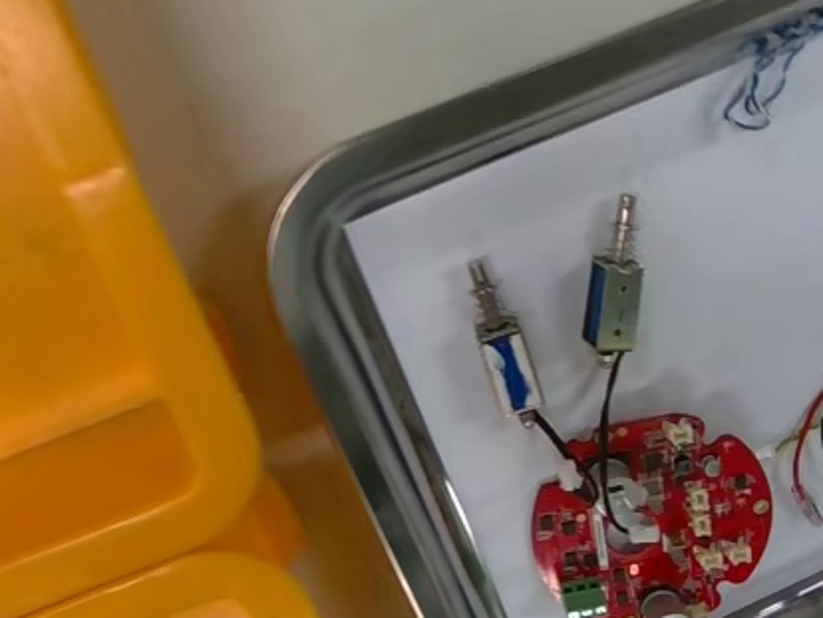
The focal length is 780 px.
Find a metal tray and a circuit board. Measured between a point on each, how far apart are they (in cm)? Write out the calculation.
Metal tray: pixel (317, 287), depth ≈ 22.7 cm
Circuit board: pixel (696, 515), depth ≈ 28.6 cm
Offset in the image plane ≈ 15.3 cm
Depth offset = 28.6 - 22.7 = 5.9 cm
Straight-line distance = sqrt(offset in the image plane^2 + depth offset^2) = sqrt(15.3^2 + 5.9^2) = 16.4 cm
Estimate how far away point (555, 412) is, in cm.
27.9
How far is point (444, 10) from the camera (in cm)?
23.6
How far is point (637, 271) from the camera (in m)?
0.255
